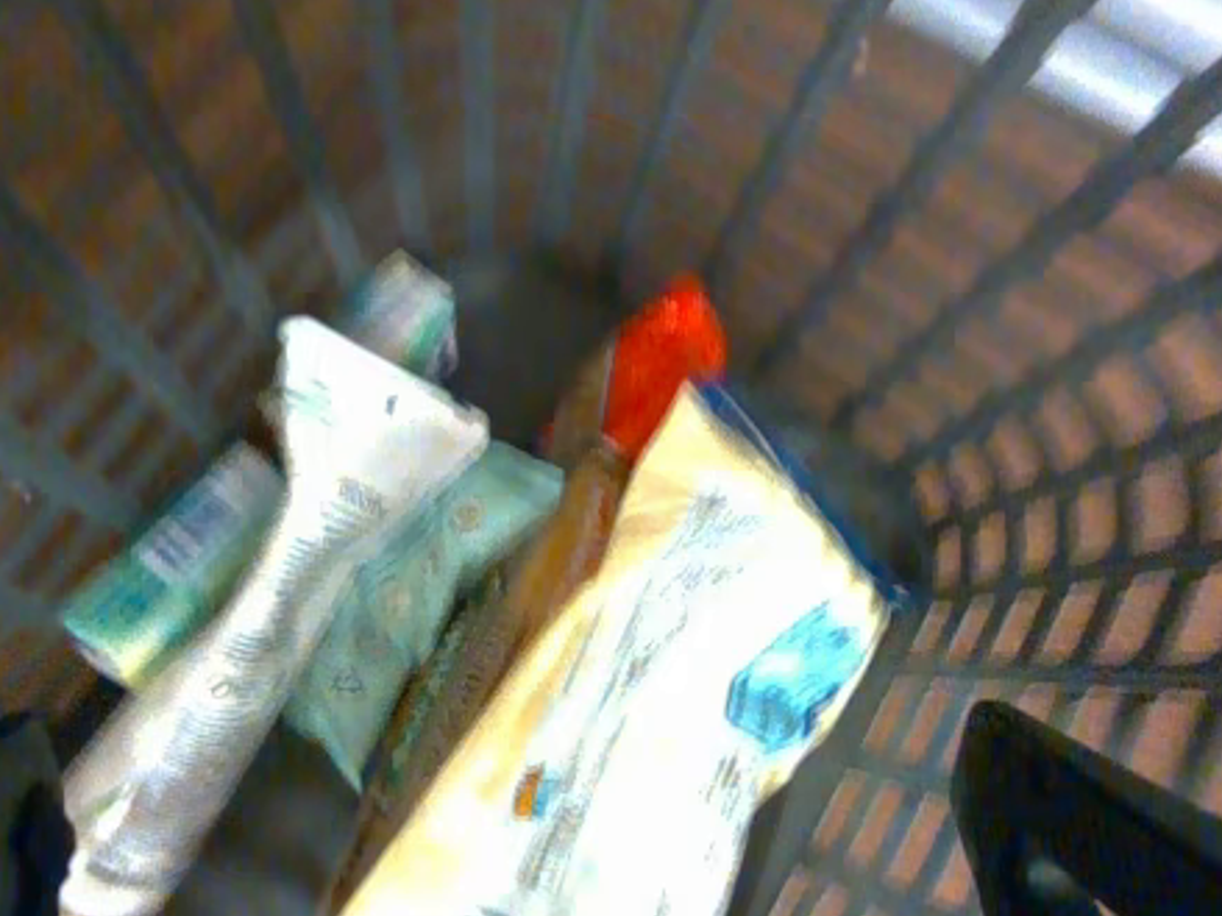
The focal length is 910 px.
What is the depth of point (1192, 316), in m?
0.21
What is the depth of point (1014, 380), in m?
0.27
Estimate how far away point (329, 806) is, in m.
0.31
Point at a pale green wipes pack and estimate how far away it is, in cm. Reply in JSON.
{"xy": [482, 516], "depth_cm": 30.1}
